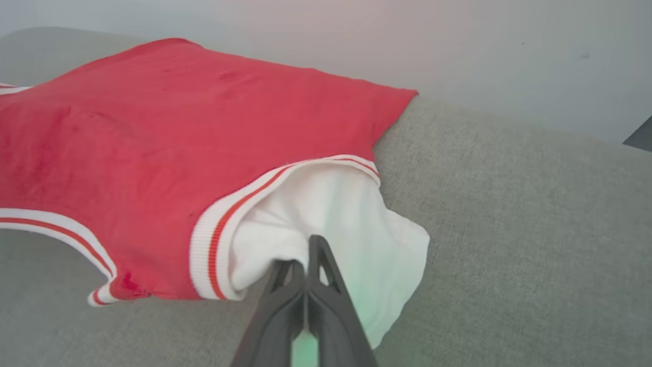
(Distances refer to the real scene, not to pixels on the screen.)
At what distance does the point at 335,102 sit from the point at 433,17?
215 millimetres

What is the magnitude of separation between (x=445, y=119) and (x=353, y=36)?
244 millimetres

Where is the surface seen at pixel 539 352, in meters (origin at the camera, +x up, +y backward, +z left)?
(-0.091, -0.174, -0.114)

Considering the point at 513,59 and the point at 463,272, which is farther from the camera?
the point at 513,59

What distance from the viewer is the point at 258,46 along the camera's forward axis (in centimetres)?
53.1

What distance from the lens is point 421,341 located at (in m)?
0.179

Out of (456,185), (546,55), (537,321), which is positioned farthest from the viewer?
(546,55)

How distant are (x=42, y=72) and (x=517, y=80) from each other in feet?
1.960

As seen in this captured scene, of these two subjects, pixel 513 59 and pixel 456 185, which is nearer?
pixel 456 185

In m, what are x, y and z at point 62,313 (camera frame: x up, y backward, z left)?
(-0.089, -0.199, 0.180)

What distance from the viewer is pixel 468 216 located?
0.722 ft

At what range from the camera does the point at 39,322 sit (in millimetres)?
197

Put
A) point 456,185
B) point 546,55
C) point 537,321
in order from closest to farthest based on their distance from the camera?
point 537,321, point 456,185, point 546,55

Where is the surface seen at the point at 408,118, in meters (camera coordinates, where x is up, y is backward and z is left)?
(0.054, -0.274, -0.069)

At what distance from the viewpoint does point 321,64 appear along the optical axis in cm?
51.4

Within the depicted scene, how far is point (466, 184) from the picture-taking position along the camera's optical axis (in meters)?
0.234

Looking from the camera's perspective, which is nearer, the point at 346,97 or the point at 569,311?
the point at 569,311

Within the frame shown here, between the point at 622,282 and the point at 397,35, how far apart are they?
0.354 metres

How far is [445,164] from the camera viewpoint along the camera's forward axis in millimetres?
245

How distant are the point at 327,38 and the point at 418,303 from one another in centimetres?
40.4

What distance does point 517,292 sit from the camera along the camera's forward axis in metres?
0.191

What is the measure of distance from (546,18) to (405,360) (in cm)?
37.4

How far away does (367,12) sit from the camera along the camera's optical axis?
416mm
